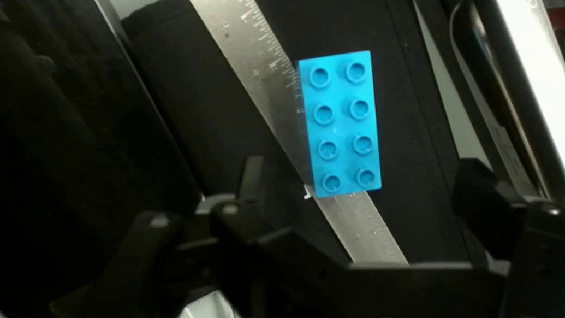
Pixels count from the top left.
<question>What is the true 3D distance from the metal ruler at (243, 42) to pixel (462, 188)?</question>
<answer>117 millimeters</answer>
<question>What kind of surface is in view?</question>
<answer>It is a dark, nearly black surface.</answer>
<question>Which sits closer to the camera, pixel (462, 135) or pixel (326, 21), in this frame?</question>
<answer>Pixel (326, 21) is nearer the lens.</answer>
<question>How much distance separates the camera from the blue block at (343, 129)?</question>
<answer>179 millimeters from the camera.</answer>
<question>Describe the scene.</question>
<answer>A bright blue toy brick with eight round studs lies on top of a metal ruler, which runs diagonally over a dark surface. Dark gripper parts show blurrily along the bottom of the view. Shiny metallic and pale strips are visible on the right.</answer>
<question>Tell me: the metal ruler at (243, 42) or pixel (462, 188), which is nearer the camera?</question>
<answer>Pixel (462, 188) is closer.</answer>
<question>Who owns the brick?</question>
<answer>Can't tell from the photo.</answer>
